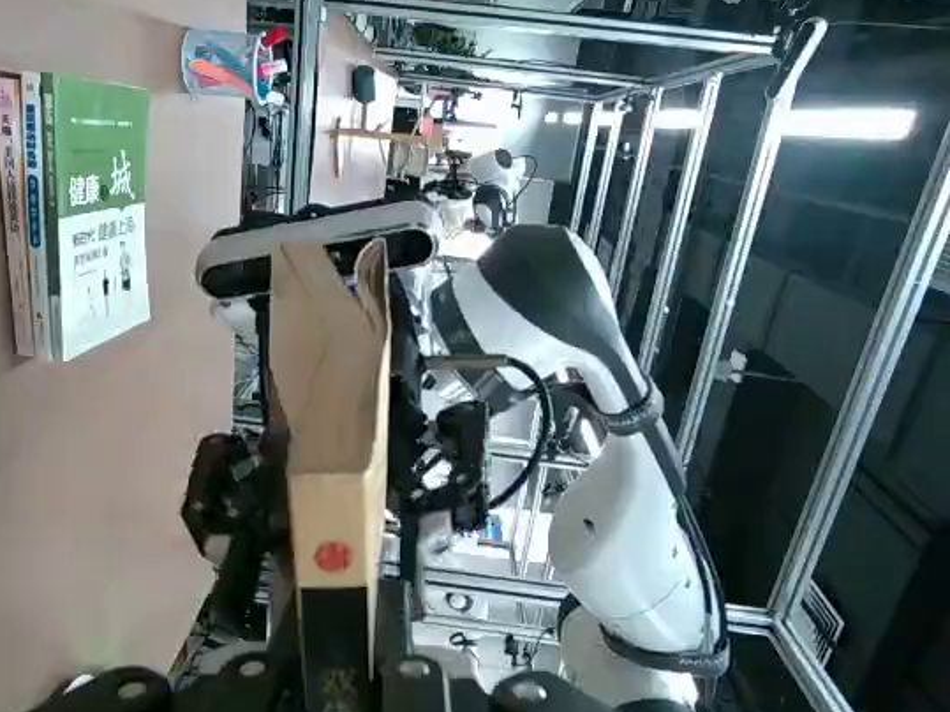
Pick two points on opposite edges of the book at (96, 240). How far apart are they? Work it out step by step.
Real size: about 23.6 cm
Edges: (96, 81), (96, 346)
Size in pixels = 346 - 81 = 265 px
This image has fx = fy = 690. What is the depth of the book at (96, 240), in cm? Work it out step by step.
Depth = focal length * real size / size in pixels = 690 * 23.6 / 265 = 61.4 cm
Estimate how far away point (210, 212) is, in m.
1.062
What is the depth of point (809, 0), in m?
0.994
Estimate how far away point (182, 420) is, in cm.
105.5
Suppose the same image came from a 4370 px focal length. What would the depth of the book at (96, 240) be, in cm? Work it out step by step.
Depth = focal length * real size / size in pixels = 4370 * 23.6 / 265 = 389.2 cm
